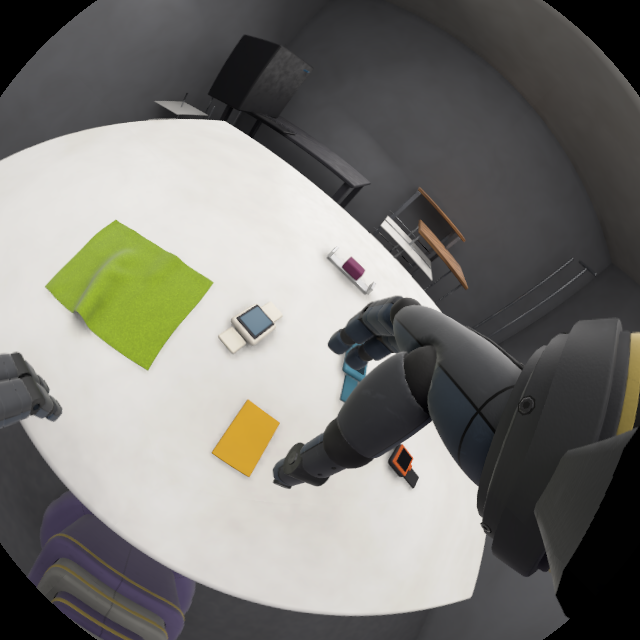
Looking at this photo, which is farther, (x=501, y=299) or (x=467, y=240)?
(x=501, y=299)

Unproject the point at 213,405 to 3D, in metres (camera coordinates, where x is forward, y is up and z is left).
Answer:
(0.242, -0.099, 0.124)

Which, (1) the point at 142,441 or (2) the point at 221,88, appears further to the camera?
(2) the point at 221,88

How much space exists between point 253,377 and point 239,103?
5.803ft

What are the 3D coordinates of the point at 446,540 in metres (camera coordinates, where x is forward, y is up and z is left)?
(0.300, -0.488, -0.280)

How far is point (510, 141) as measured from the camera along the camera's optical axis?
121.5cm

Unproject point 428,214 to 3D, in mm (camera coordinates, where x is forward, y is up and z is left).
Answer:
(2028, 1061, -1091)

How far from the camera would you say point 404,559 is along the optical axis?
23.7 centimetres

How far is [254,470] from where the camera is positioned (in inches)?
8.93

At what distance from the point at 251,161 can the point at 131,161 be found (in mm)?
389

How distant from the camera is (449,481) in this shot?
402 mm

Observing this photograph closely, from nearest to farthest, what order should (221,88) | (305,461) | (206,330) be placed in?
(305,461)
(206,330)
(221,88)

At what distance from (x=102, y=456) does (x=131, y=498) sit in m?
0.051

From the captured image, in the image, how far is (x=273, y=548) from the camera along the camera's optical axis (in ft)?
0.582

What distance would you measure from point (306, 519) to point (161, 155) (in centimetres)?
78.0

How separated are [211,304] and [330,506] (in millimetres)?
326

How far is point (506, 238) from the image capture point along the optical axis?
1.777m

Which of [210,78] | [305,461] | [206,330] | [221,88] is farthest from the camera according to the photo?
[210,78]

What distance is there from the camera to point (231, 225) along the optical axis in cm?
41.2

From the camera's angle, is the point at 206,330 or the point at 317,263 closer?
the point at 206,330

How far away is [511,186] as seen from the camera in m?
1.471

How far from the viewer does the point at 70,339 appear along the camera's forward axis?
6.26 inches

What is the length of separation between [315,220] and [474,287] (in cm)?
236.6
